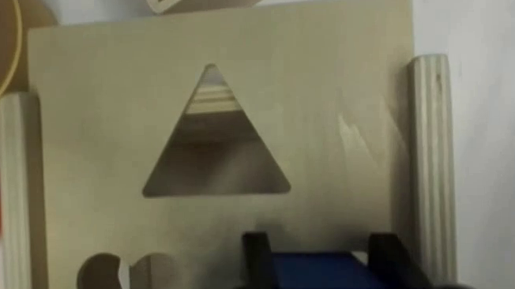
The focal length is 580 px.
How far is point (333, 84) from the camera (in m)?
0.18
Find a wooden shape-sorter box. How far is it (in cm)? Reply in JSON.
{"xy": [219, 129], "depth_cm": 18.4}
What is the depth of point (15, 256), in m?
0.19
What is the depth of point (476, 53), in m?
0.29
